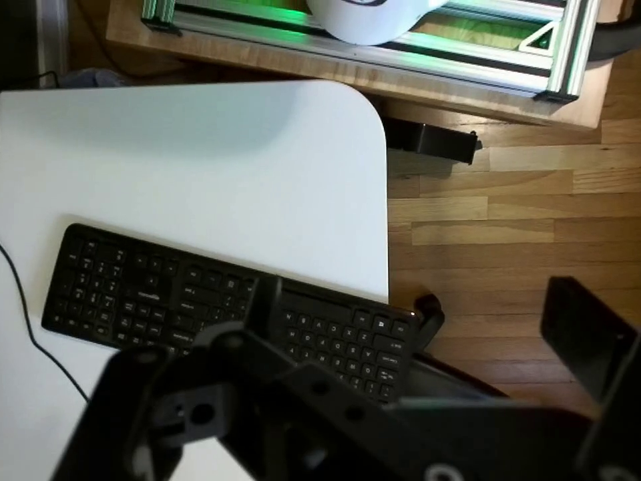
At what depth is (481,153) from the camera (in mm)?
1395

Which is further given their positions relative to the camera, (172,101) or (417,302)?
(417,302)

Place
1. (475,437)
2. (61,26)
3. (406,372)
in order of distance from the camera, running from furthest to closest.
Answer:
(61,26), (406,372), (475,437)

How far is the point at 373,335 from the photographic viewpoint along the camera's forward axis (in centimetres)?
58.5

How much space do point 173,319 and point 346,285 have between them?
0.712 ft

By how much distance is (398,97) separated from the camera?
608mm

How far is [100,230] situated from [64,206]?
0.201 ft

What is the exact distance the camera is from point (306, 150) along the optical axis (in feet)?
1.97

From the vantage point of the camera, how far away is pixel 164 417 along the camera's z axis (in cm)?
10.6

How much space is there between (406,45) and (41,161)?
0.47 metres

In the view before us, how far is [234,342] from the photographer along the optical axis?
0.375 ft

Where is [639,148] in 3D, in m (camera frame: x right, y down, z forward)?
(0.884, -0.255, 1.369)

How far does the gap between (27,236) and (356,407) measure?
2.184 feet

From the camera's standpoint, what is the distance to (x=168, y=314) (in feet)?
1.98

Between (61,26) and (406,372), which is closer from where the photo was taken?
(406,372)

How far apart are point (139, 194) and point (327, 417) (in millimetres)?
587

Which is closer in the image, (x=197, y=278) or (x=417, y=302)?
(x=197, y=278)

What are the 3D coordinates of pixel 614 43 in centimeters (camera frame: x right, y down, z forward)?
(33.6, -22.6, 56.5)

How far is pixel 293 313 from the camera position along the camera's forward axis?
595 millimetres

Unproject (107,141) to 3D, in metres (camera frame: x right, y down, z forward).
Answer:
(-0.267, -0.125, 0.614)

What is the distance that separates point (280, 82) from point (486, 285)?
40.40 inches

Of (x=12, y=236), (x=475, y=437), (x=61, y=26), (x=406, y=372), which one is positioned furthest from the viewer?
(x=61, y=26)

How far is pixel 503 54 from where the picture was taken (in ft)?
1.83
